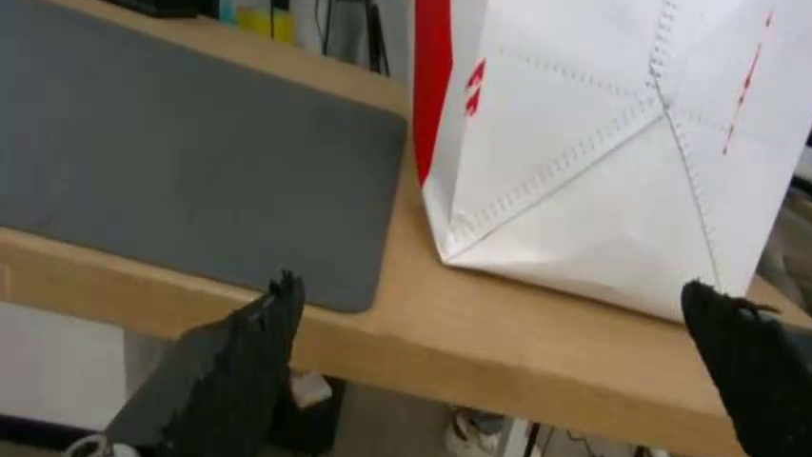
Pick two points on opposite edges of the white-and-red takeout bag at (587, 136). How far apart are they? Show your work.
Real size ~ 22.6 cm
Endpoints: (413, 136), (807, 136)
Size in pixels = 807 - 413 = 394 px
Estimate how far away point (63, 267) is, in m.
0.193
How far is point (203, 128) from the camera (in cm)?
33.8
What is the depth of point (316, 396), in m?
1.193
